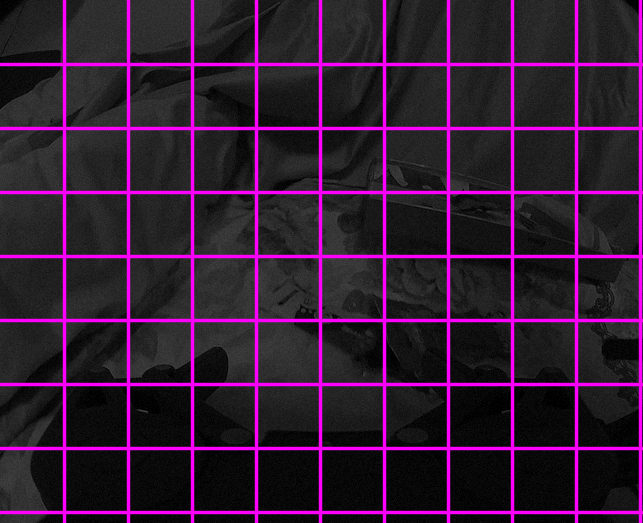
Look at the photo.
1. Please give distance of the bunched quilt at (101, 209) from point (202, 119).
Approx. 0.175 metres.
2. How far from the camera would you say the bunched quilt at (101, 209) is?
Approx. 0.179 metres.
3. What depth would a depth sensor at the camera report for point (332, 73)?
Approx. 0.360 metres.
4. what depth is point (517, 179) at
Approx. 0.537 metres.
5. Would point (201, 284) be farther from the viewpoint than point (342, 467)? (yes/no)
Yes.
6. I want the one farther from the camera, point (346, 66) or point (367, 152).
Point (367, 152).
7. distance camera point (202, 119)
Approx. 0.292 metres.
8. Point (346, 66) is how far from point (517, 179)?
Approx. 0.436 metres.
